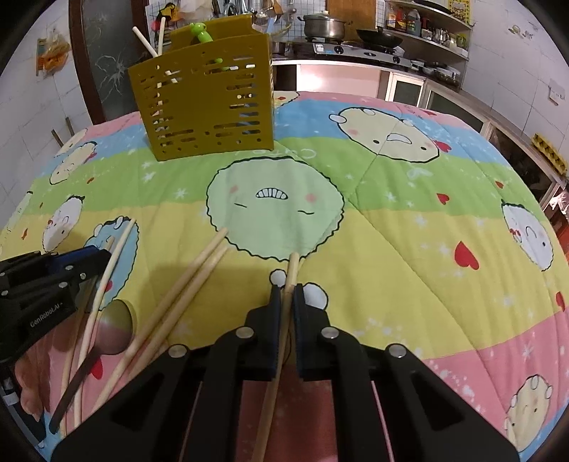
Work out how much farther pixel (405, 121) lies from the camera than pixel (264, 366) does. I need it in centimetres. roughly 20.5 cm
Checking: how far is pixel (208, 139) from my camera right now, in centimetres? roughly 21.7 cm
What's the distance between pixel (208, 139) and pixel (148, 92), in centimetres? roughly 9.3 cm
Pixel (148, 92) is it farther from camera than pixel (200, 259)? yep
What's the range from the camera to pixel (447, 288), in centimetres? roughly 11.7 cm
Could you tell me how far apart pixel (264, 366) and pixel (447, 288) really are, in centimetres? roughly 12.9 cm
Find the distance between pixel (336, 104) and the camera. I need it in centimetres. roughly 29.6 cm
